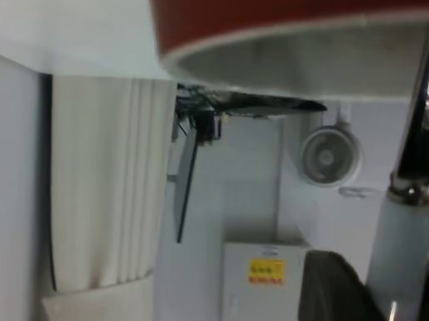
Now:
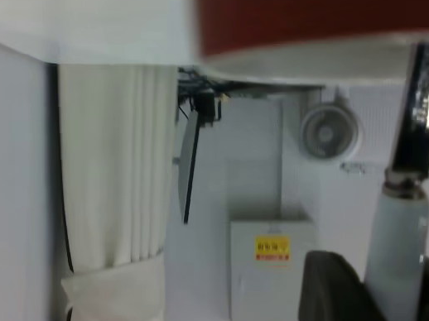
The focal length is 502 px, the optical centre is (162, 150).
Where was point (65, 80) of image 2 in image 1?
[58, 90]
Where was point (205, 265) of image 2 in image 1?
[198, 286]
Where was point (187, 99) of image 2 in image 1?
[187, 117]
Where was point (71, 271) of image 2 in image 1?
[54, 290]
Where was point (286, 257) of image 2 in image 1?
[280, 281]
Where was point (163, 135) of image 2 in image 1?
[158, 152]
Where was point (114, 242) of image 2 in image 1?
[101, 262]
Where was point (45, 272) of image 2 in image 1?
[27, 290]
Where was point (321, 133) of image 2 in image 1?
[321, 157]
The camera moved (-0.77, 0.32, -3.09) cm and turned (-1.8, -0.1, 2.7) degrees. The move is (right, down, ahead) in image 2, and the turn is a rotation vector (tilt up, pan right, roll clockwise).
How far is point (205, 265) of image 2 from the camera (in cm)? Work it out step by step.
Same point in image 1: (198, 286)
Lens distortion: small
Corrected for the turn = (198, 286) rotated by (1.8, 0.1, -2.7) degrees = (205, 267)
Disparity in y = 267 - 265 = 2 px, too small to triangulate
Depth ~ 303.9 cm
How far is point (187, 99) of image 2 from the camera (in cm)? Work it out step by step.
Same point in image 1: (187, 117)
Lens distortion: small
Corrected for the turn = (187, 117) rotated by (1.8, 0.1, -2.7) degrees = (186, 100)
Disparity in x = 186 - 187 = -1 px, too small to triangulate
Depth ~ 221.0 cm
